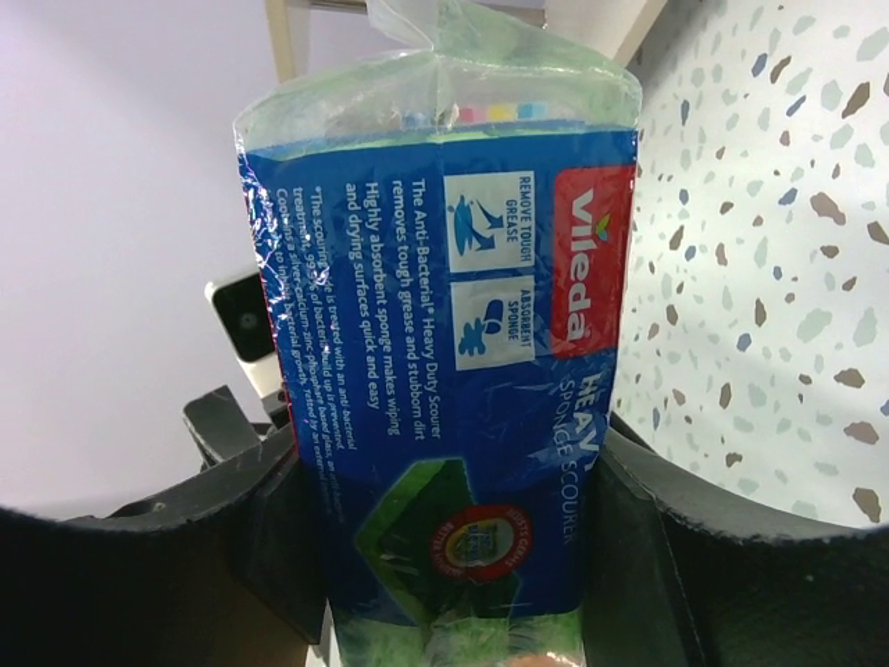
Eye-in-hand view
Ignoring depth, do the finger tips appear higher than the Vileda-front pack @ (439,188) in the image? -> No
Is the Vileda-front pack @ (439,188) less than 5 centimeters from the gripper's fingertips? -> No
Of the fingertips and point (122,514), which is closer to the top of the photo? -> The fingertips
